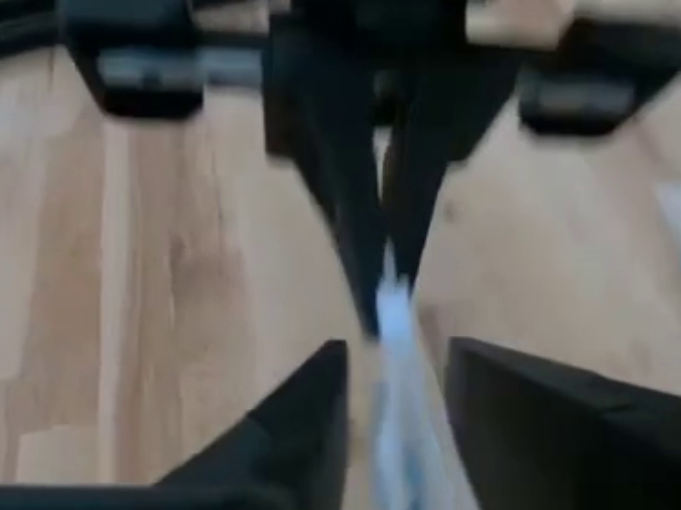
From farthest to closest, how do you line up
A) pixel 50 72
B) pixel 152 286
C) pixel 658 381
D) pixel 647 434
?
pixel 50 72 → pixel 152 286 → pixel 658 381 → pixel 647 434

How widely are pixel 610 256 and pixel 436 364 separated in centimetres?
11.8

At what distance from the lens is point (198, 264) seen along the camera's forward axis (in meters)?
0.360

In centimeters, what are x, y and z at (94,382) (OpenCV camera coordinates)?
(-13.5, 7.0, 32.4)

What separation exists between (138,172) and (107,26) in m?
0.264

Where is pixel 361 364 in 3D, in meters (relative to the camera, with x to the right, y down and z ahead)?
(0.011, 0.058, 0.313)

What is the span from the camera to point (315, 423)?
73 mm

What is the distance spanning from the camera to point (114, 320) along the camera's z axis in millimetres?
345

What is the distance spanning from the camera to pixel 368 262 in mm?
160

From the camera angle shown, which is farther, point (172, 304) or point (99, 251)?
point (99, 251)

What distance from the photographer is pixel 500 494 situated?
0.247 ft

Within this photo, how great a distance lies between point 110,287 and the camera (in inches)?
14.11

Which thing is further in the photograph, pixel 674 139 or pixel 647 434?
pixel 674 139

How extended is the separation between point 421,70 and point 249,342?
0.659 feet

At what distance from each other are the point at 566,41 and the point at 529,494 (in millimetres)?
160

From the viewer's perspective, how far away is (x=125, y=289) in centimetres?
35.6

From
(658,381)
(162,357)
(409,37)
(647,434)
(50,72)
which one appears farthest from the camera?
(50,72)

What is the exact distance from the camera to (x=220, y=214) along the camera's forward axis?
381 millimetres

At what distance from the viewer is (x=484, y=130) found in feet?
0.603

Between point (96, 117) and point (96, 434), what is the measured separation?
0.248 meters

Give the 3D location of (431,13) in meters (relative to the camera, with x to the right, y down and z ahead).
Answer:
(0.027, -0.072, 0.177)

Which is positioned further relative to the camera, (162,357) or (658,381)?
(162,357)

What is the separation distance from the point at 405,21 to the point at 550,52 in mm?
49
